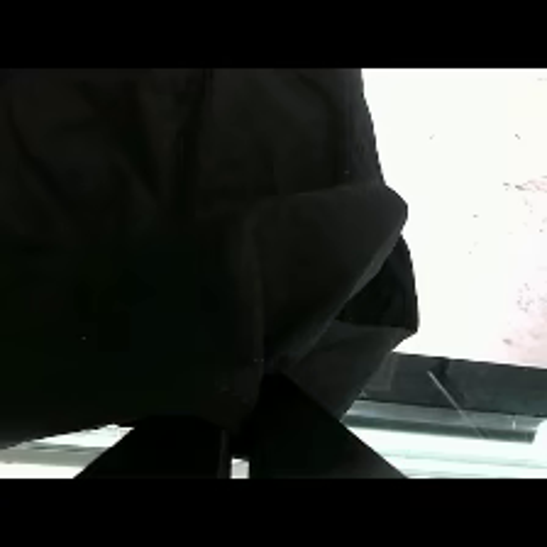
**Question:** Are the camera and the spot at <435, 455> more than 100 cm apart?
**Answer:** no

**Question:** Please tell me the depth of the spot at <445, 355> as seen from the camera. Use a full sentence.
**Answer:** From the look of it, the spot at <445, 355> is 42.5 cm from the camera.

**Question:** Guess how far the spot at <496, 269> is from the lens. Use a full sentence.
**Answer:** The camera sees the spot at <496, 269> at a depth of 40.3 cm.

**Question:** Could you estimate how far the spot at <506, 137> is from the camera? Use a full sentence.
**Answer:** The camera is separated from the spot at <506, 137> by 36.9 cm.

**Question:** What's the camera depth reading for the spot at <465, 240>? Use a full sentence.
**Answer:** From where the picture was taken, the spot at <465, 240> is about 39.3 cm away.

